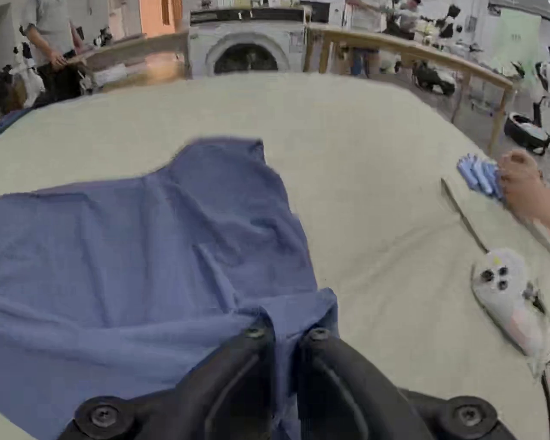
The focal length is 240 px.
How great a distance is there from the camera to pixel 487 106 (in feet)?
8.894

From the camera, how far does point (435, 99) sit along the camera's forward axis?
2.781 m

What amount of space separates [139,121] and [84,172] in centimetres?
20.3

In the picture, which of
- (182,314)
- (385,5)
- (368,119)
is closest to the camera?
(182,314)

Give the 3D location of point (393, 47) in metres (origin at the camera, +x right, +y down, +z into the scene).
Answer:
(0.621, -0.909, 0.978)

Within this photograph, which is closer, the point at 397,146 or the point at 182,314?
the point at 182,314

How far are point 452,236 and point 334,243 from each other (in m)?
0.166

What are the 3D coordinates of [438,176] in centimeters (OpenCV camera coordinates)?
(28.3, -7.4, 35.7)

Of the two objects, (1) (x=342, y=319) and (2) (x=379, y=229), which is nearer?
(1) (x=342, y=319)

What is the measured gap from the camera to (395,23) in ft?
9.976

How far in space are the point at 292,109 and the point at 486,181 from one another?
44.2cm

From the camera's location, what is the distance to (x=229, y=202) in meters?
0.258

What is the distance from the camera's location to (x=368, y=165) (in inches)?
14.29

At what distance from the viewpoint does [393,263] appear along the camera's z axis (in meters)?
0.234

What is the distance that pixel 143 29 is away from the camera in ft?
13.989

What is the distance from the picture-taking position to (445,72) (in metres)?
2.749

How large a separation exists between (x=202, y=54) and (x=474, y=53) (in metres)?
4.065

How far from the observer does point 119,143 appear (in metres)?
0.413

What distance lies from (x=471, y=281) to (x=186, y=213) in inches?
12.82

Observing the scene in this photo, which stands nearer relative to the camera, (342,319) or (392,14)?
(342,319)

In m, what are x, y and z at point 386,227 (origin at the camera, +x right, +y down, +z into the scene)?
(0.132, 0.009, 0.270)

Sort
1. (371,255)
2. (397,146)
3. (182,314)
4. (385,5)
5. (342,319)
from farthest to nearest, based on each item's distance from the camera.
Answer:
(385,5), (397,146), (371,255), (342,319), (182,314)

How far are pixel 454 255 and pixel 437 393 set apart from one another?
0.538 feet
